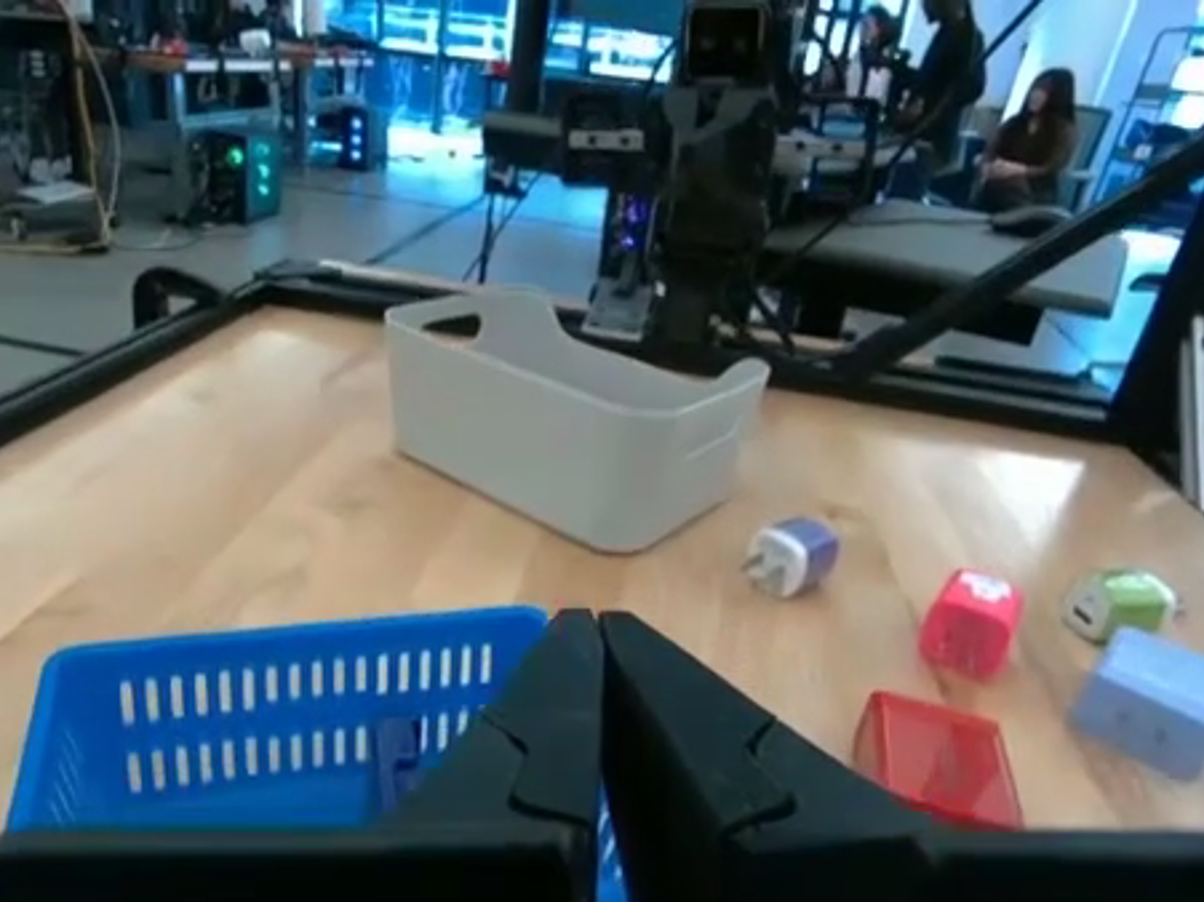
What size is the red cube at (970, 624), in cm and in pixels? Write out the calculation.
Physical span ≈ 4.4 cm
Edge pixels: (956, 669), (987, 576)
Span in pixels = sqrt((987 - 956)^2 + (669 - 576)^2) = 98 px
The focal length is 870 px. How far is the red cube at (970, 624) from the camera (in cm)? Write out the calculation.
Depth = focal length * physical span / span in pixels = 870 * 4.4 / 98 = 39.1 cm
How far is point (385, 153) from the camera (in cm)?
474.6
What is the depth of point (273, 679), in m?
0.27
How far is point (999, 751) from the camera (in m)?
0.30
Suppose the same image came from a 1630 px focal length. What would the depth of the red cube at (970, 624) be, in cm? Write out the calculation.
Depth = focal length * physical span / span in pixels = 1630 * 4.4 / 98 = 73.2 cm
